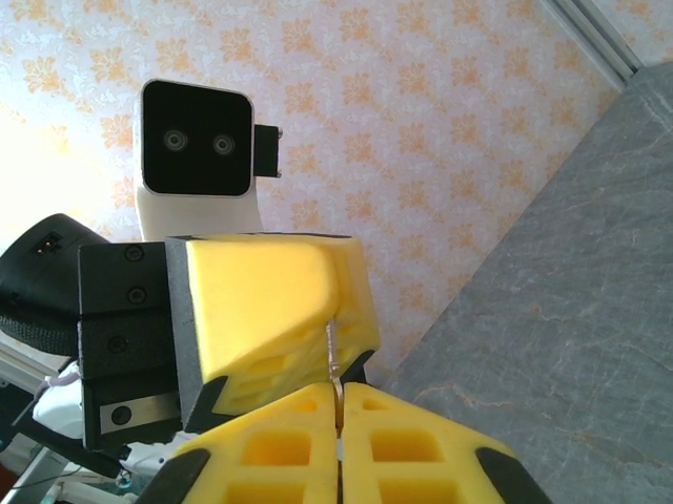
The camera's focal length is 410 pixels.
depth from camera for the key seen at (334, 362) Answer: 10.4 centimeters
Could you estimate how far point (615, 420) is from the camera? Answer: 36.9 centimeters
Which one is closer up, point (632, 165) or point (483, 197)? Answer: point (632, 165)
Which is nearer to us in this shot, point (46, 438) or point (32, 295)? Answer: point (32, 295)
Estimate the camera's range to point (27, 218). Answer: 62.6 centimeters
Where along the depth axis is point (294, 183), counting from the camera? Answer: 68.1 centimeters
